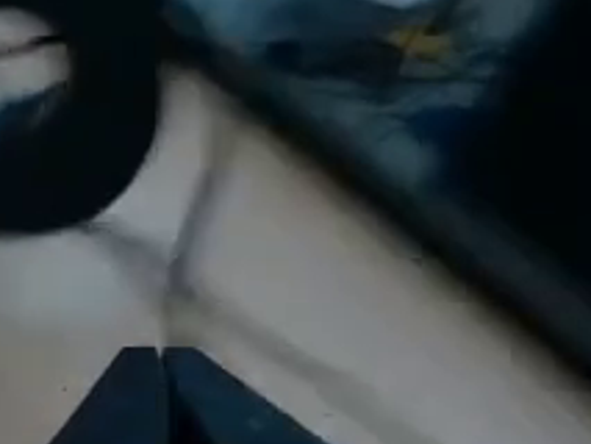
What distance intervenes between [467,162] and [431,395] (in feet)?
5.73

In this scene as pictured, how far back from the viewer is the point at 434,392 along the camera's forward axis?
33.9cm

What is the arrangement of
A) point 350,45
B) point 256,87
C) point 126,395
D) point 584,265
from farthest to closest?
1. point 350,45
2. point 584,265
3. point 256,87
4. point 126,395

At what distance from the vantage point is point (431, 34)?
2.44 m

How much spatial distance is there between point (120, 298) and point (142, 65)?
14.0 centimetres

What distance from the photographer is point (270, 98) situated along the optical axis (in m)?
0.43

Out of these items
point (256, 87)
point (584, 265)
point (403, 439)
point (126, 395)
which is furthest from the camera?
point (584, 265)

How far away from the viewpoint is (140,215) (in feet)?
1.12

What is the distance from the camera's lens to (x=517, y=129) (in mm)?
1984

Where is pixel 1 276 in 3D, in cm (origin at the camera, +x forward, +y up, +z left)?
(28.1, -1.8, 9.5)

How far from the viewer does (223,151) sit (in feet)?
1.34

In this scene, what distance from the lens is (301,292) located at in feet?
1.15

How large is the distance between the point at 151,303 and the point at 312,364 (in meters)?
0.06

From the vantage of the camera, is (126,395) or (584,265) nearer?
(126,395)

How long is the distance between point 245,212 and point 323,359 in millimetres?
79

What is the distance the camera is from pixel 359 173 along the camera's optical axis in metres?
0.42

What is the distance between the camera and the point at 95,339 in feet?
0.92

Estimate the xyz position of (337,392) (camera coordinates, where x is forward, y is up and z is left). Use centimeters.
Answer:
(31.4, -5.7, -1.2)

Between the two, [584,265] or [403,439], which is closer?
[403,439]

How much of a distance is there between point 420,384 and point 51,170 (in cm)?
19.9

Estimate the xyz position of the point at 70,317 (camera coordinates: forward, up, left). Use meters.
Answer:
(0.282, -0.031, 0.071)

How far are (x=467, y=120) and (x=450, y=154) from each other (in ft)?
0.26
